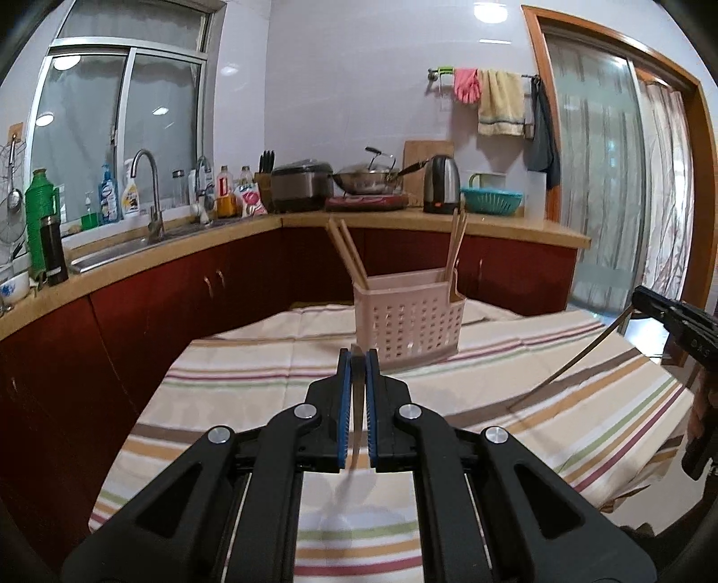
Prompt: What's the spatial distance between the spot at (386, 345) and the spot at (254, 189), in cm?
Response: Around 115.3 cm.

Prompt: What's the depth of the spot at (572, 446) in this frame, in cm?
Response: Around 24.0 cm.

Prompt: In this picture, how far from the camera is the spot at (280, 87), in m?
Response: Around 1.431 m.

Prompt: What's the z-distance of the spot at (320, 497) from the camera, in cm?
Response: Around 23.1 cm.

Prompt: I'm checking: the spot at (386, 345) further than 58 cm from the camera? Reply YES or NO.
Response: NO.

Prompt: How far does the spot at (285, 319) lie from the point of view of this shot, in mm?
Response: Around 654 mm.

